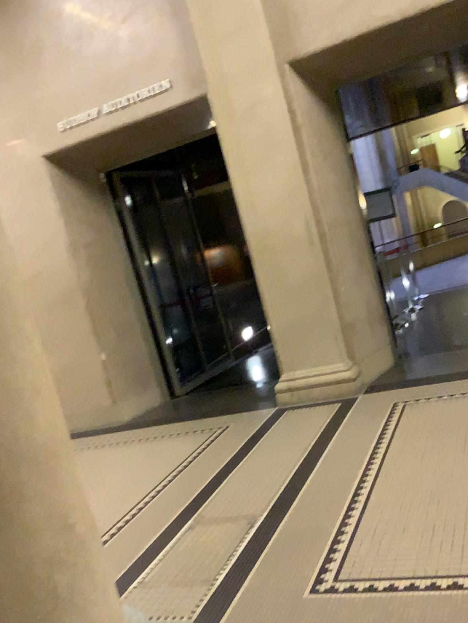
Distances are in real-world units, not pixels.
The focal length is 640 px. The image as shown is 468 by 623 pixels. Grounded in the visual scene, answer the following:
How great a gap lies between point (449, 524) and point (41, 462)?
1.76 m

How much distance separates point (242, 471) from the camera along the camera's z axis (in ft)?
13.4

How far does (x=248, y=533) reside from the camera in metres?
3.18

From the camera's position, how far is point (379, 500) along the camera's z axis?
3.16m

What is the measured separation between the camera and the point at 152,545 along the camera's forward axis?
3.30 metres

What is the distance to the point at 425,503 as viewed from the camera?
9.82 feet

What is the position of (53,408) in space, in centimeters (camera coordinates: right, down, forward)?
(-58, 31, 207)

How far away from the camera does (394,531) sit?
2.82 meters

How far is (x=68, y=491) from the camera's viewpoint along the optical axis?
2063 millimetres

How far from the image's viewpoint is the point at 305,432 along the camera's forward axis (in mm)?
4520

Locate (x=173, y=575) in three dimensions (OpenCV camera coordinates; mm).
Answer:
(-280, 1222, 2951)

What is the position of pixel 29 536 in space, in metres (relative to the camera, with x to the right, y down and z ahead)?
(-0.61, 0.68, 1.93)

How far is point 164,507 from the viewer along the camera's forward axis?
380 cm
